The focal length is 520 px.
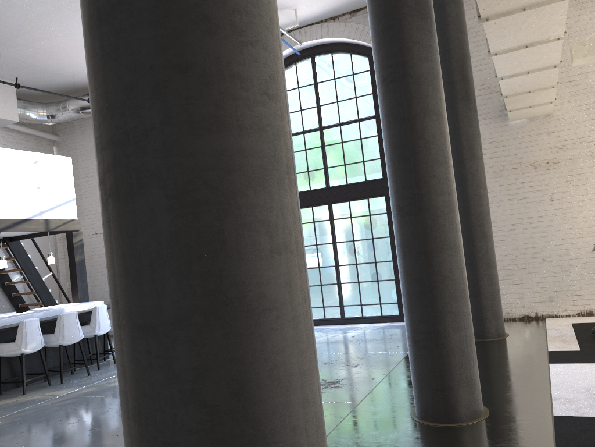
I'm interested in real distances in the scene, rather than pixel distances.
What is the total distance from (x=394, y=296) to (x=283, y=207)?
7994 millimetres

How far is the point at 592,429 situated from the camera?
11.5ft

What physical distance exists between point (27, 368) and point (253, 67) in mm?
7372

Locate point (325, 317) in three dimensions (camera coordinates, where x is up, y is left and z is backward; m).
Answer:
(-1.59, -0.52, -9.54)

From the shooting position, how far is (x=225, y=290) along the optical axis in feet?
3.81

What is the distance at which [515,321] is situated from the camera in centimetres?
774

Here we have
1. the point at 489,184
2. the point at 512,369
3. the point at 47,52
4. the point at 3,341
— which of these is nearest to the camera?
the point at 512,369

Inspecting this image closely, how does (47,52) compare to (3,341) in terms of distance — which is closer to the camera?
(3,341)

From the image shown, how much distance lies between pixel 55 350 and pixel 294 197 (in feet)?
24.6

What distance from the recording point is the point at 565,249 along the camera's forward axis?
757 cm

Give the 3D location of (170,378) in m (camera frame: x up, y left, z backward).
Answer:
(-0.33, 0.28, -1.15)

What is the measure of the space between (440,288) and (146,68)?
10.6ft

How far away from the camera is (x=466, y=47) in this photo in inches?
271

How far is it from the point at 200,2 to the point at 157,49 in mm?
148

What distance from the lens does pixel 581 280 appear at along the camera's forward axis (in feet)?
24.6

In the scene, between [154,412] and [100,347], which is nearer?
[154,412]

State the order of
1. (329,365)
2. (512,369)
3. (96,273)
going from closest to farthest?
(512,369) → (329,365) → (96,273)

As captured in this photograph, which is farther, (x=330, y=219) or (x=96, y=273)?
(x=96, y=273)

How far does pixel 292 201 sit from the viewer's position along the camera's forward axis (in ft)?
4.34

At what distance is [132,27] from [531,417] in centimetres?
390

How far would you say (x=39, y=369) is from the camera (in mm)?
7379

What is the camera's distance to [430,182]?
3962mm

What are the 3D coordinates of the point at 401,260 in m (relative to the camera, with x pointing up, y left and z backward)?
(-0.23, -0.83, -4.13)
